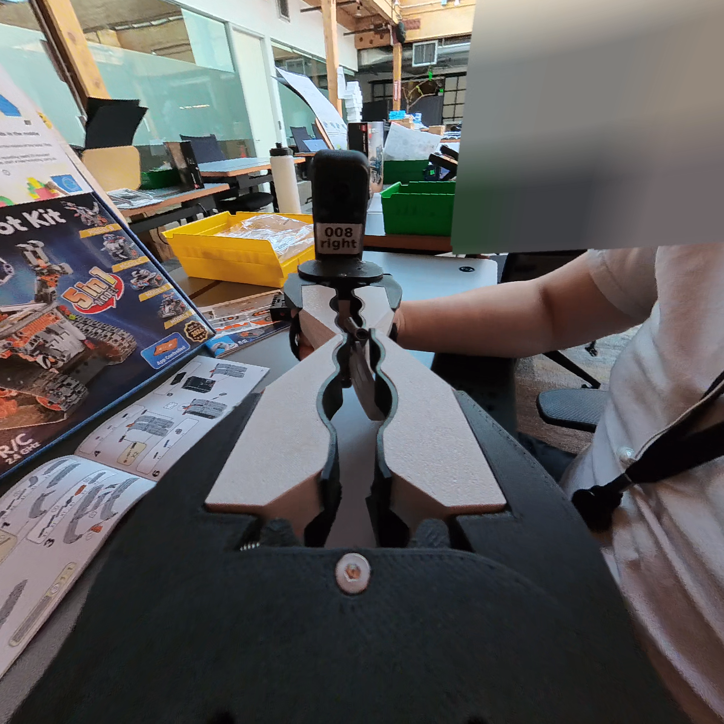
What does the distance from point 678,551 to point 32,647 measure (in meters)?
0.417

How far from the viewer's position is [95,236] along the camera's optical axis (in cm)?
36.4

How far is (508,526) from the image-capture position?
60 mm

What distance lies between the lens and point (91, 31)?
3.362 meters

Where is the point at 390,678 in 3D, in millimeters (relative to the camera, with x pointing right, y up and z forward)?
(4, -42, 40)

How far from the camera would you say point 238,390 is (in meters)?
0.389

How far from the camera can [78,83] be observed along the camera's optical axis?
2.223 m

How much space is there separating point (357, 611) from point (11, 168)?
64.3 centimetres

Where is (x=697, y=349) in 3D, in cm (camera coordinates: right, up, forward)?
(22.8, 0.9, 20.6)

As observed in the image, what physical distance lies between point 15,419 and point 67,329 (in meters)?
0.098

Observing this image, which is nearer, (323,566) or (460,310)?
(323,566)

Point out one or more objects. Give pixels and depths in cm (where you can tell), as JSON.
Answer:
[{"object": "chair armrest", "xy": [568, 407], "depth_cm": 46.9}, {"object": "small grey building-kit assembly", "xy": [364, 375]}, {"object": "blue kit box", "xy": [78, 313], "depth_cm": 33.4}]

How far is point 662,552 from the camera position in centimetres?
19.4

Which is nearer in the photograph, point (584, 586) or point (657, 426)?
point (584, 586)

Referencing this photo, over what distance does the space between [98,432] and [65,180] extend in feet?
1.290

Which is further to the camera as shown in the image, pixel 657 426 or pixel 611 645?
pixel 657 426

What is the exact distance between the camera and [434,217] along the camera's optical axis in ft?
2.613

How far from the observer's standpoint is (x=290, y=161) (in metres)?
0.932
